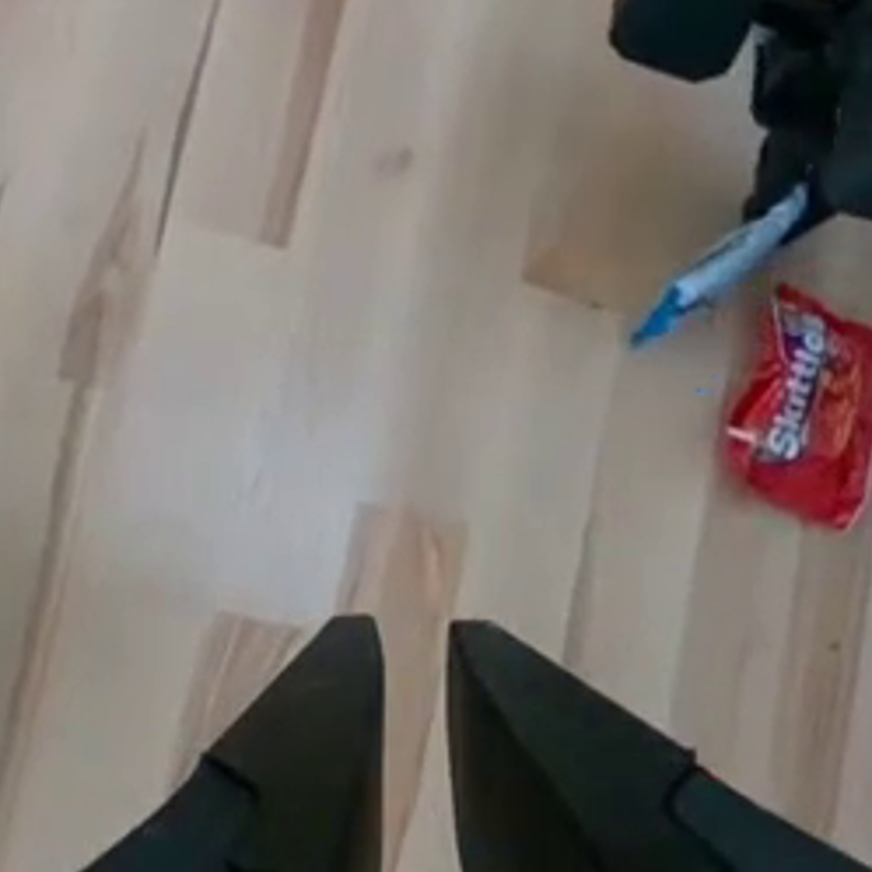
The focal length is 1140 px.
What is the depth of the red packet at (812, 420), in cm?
44.8
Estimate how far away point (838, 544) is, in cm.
44.1
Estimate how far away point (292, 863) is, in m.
0.062
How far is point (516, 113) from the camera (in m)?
0.423
